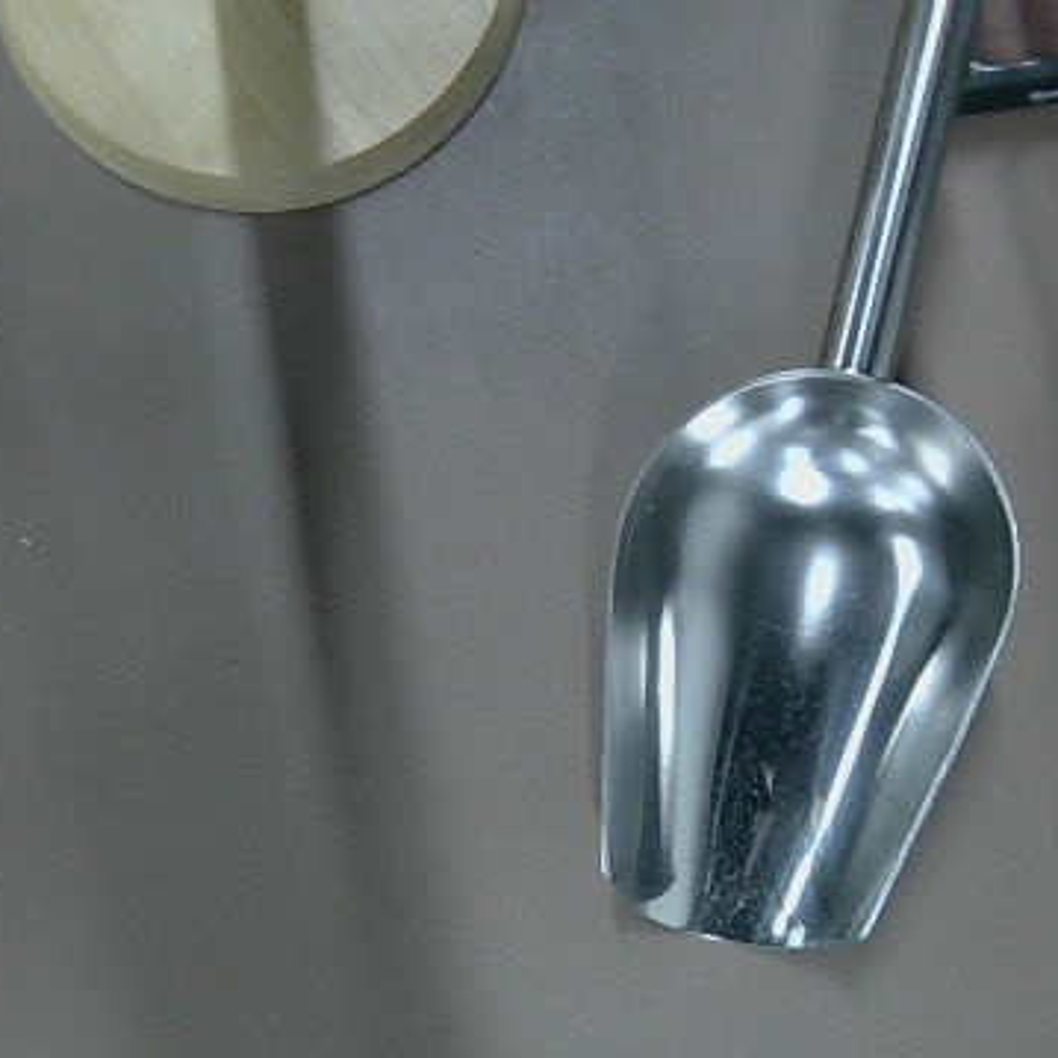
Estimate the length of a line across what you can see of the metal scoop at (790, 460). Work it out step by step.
Actual span ≈ 8.2 cm
Edges: (666, 440), (1006, 497)
Apparent span = sqrt((1006 - 666)^2 + (497 - 440)^2) = 345 px
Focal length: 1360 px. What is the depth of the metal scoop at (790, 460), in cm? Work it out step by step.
Distance from the camera = focal length * actual span / apparent span = 1360 * 8.2 / 345 = 32.3 cm
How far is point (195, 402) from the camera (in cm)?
37.2
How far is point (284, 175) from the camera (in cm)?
36.7
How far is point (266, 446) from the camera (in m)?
0.37
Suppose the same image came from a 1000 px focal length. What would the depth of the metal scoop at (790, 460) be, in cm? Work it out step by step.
Distance from the camera = focal length * actual span / apparent span = 1000 * 8.2 / 345 = 23.8 cm
